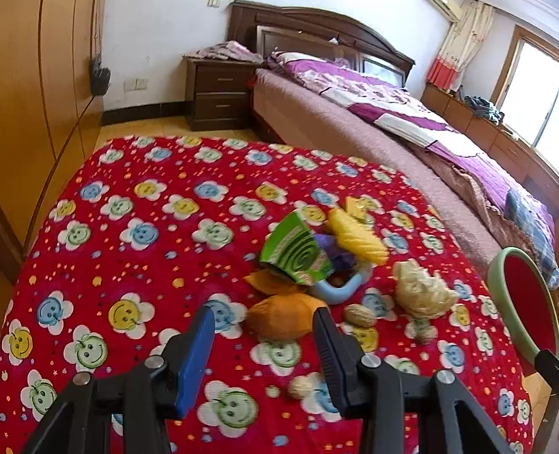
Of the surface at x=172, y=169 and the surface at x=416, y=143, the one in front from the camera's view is the surface at x=172, y=169.
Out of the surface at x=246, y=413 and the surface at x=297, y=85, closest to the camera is the surface at x=246, y=413.
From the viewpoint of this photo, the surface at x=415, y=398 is 60 mm away.
